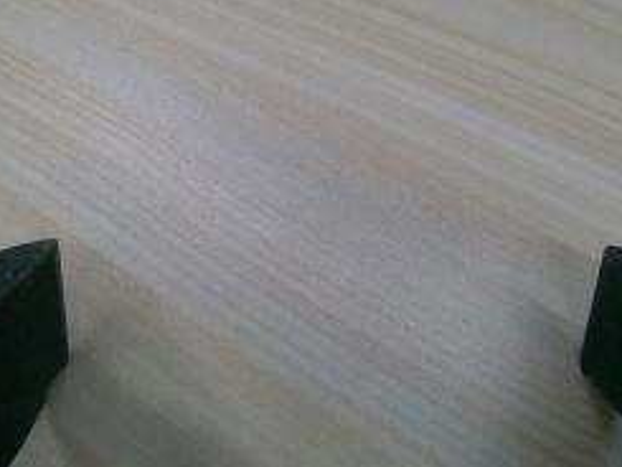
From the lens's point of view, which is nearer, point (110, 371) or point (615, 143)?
point (110, 371)

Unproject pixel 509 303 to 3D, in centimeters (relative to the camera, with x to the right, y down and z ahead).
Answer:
(3.7, 1.3, 10.8)

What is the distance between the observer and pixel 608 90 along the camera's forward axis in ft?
0.435

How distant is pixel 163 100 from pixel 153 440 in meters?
0.073

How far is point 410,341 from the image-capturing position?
104mm

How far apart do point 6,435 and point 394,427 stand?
0.201ft

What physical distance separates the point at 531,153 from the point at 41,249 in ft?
0.330

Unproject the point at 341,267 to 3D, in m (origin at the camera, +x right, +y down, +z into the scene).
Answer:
(0.006, 0.007, 0.109)

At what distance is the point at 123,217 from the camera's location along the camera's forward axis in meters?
0.110

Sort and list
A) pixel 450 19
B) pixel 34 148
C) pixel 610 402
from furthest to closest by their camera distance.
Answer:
pixel 450 19, pixel 34 148, pixel 610 402

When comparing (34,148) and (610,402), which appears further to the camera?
(34,148)

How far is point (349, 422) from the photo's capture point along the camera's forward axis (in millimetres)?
97

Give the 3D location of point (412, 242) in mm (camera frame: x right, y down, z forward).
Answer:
(20, 2, 112)

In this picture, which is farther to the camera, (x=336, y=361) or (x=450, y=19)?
(x=450, y=19)

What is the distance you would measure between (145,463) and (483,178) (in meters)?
0.086

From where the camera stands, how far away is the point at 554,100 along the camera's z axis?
0.130 m

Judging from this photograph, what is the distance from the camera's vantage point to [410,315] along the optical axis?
106mm

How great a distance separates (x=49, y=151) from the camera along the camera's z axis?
11.6 centimetres

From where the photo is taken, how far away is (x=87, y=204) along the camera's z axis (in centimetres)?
11.1

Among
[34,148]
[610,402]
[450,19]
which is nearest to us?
[610,402]

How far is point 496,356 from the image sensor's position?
4.09 inches

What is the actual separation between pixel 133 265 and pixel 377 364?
5.0 cm

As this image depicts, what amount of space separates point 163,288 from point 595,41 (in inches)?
4.68
